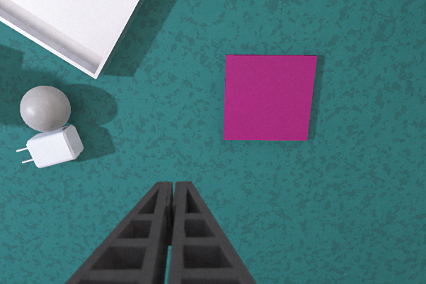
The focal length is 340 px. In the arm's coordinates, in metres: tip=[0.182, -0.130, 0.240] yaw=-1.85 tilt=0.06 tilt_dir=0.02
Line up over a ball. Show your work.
Ball: at (45, 108)
Spot straight below the gripper: (192, 87)
Offset right in the picture ≈ -0.127 m
Offset up in the picture ≈ -0.008 m
Picture right, in the arm's axes = (cos(yaw), sin(yaw)) = (cos(-1.85), sin(-1.85)) = (-0.276, -0.961)
Picture up, in the arm's axes = (-sin(yaw), cos(yaw)) = (0.961, -0.276)
Move = offset right × picture right + offset up × picture up = -0.127 × (-0.276, -0.961) + (-0.008) × (0.961, -0.276) = (0.027, 0.124) m
New position = tip + move = (0.182, -0.130) + (0.027, 0.124) = (0.209, -0.006) m
Distance to move = √(0.027² + 0.124²) = 0.127 m
Lined up before the move (within 0.02 m)? 0.127 ≥ 0.02, so no
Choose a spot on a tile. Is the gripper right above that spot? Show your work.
Tile: at (268, 96)
Spot straight below the gripper: (192, 87)
Offset right in the picture ≈ 0.072 m
Offset up in the picture ≈ -0.008 m
Picture right, in the arm's axes = (cos(yaw), sin(yaw)) = (cos(-1.85), sin(-1.85)) = (-0.276, -0.961)
Picture up, in the arm's axes = (-sin(yaw), cos(yaw)) = (0.961, -0.276)
Move = offset right × picture right + offset up × picture up = 0.072 × (-0.276, -0.961) + (-0.008) × (0.961, -0.276) = (-0.028, -0.067) m
New position = tip + move = (0.182, -0.130) + (-0.028, -0.067) = (0.154, -0.197) m
Distance to move = √((-0.028)² + (-0.067)²) = 0.073 m
Lined up (within 0.02 m)? 0.073 ≥ 0.02, so no
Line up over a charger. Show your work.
Charger: at (54, 147)
Spot straight below the gripper: (192, 87)
Offset right in the picture ≈ -0.132 m
Offset up in the picture ≈ -0.049 m
Picture right, in the arm's axes = (cos(yaw), sin(yaw)) = (cos(-1.85), sin(-1.85)) = (-0.276, -0.961)
Picture up, in the arm's axes = (-sin(yaw), cos(yaw)) = (0.961, -0.276)
Move = offset right × picture right + offset up × picture up = -0.132 × (-0.276, -0.961) + (-0.049) × (0.961, -0.276) = (-0.011, 0.140) m
New position = tip + move = (0.182, -0.130) + (-0.011, 0.140) = (0.171, 0.010) m
Distance to move = √((-0.011)² + 0.140²) = 0.140 m
Lined up before the move (within 0.02 m)? 0.140 ≥ 0.02, so no
